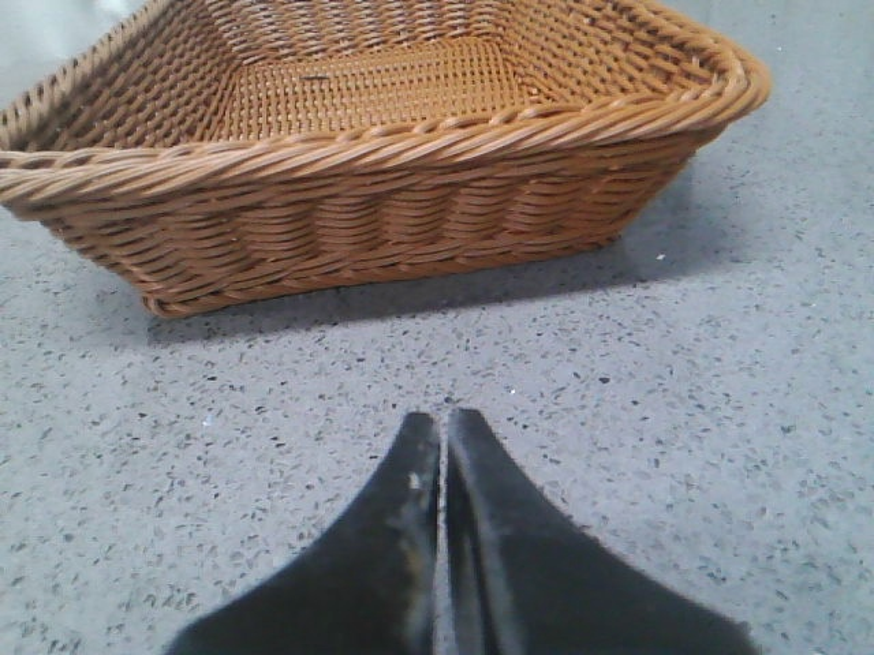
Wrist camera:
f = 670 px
**Question:** Which way is the brown wicker basket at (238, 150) from the gripper, left or right? Tell me briefly.
**Answer:** For the brown wicker basket, it's left.

**Question:** How far in front of the tool tip does the brown wicker basket sit along the tool axis, ignoring sideways offset? I need it in mm. Tell me briefly.
**Answer:** 84 mm forward.

